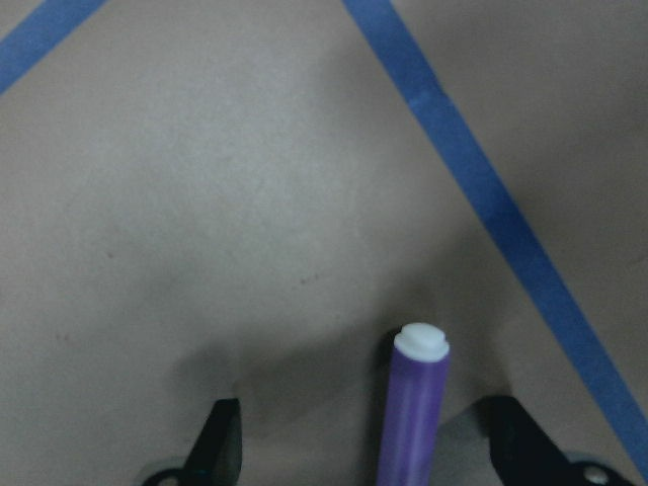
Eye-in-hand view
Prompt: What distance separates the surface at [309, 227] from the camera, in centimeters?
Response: 13.5

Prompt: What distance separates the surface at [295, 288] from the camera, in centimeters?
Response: 14.0

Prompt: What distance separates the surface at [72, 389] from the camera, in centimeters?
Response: 15.3

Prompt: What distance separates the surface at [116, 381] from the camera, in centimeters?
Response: 15.1

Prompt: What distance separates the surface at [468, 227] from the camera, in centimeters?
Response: 13.2

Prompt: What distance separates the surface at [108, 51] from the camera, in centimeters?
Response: 12.5

